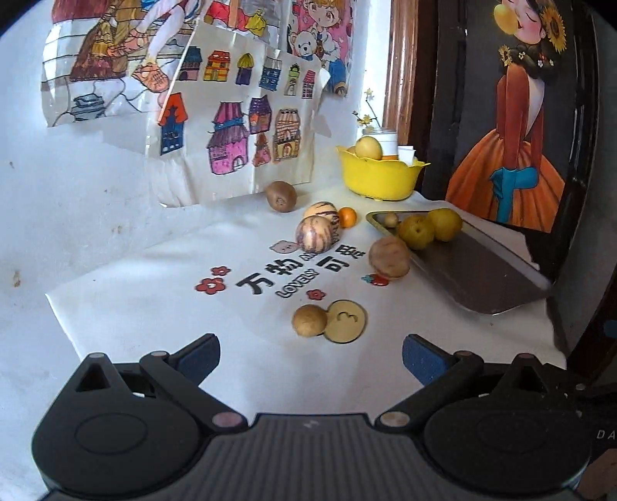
### Which would take less wrapping paper to cover completely, the kiwi or the small tan fruit at (309, 320)?
the small tan fruit

### Picture a shutter sliding up over the image from the bottom. Which gets covered first: the kiwi or the small tan fruit at (309, 320)?
the small tan fruit

### Consider two statements: the kiwi is to the right of the brown potato-like fruit at (388, 256), and the kiwi is to the left of the brown potato-like fruit at (388, 256). Which statement holds, the second claim or the first claim?
the second claim

### If a lidar swept both from the same distance, which of the kiwi or the small tan fruit at (309, 320) would it hit with more beams?
the kiwi

### A robot must accept the correct claim about distance to the camera. Which does it accept: the kiwi is nearer or the small tan fruit at (309, 320) is nearer?
the small tan fruit is nearer

### Suppose the picture is reflected across a vertical line. Would the kiwi then sit to the left or right of the brown potato-like fruit at (388, 256)?
right

